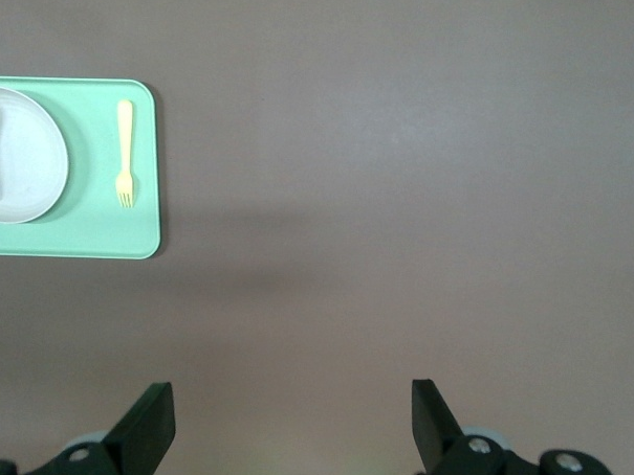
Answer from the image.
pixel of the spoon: spoon not found
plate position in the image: 24,159
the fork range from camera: 0.602 meters
